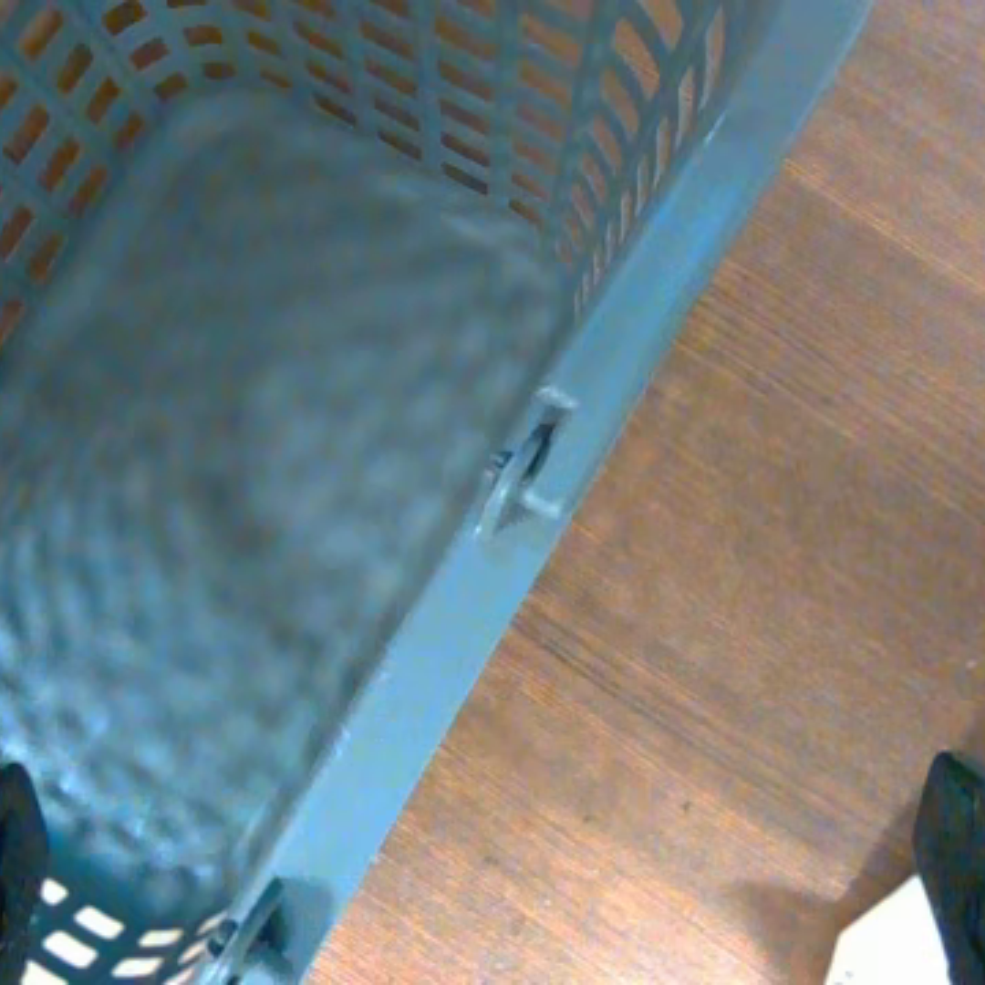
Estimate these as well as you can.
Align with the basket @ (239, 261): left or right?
Left for the basket @ (239, 261).

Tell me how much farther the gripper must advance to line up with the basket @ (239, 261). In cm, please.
Looks like 36.0 cm.

